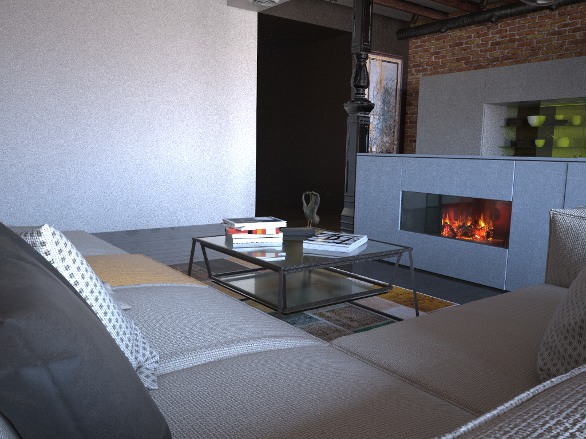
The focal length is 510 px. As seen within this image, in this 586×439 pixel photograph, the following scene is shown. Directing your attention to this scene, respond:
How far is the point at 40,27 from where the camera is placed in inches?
178

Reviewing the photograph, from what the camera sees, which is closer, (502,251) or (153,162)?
(502,251)

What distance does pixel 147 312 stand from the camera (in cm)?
130

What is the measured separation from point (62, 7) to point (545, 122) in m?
4.99

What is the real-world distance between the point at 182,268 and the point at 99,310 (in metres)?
2.75

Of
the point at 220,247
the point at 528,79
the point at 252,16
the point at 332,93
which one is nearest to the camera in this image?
the point at 220,247

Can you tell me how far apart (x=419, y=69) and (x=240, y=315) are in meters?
6.66

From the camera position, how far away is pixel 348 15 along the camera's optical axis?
6.63 metres

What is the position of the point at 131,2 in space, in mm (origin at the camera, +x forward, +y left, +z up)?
(4968, 1583, 2164)

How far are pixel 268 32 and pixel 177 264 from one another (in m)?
4.30

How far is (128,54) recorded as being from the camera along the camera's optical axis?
502 centimetres

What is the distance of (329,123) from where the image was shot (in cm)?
722

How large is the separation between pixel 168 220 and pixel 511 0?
4.67 metres

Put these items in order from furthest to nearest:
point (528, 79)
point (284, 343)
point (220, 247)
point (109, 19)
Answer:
point (528, 79)
point (109, 19)
point (220, 247)
point (284, 343)

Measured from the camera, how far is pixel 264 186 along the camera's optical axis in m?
8.65

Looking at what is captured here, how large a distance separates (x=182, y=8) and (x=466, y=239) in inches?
150

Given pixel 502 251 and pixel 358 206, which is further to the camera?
pixel 358 206

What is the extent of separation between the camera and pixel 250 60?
5.84 m

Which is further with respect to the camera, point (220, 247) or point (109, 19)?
point (109, 19)

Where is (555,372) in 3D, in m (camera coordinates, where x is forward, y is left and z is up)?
(0.95, -0.49, -0.28)

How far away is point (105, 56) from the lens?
488 cm

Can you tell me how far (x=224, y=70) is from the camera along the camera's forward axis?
18.6 feet

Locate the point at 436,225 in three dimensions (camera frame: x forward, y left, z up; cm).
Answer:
(357, -101, -2)
